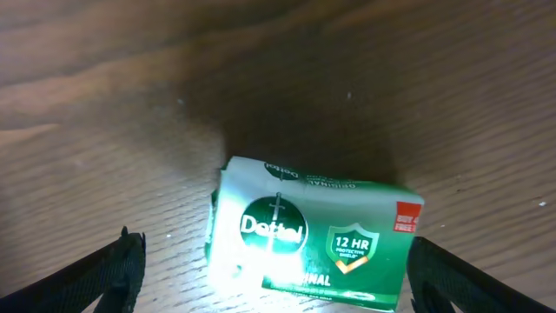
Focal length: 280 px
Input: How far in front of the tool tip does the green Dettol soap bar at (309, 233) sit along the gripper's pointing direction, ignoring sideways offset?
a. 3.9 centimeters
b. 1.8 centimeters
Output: b. 1.8 centimeters
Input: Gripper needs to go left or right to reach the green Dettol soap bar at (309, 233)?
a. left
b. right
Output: b. right
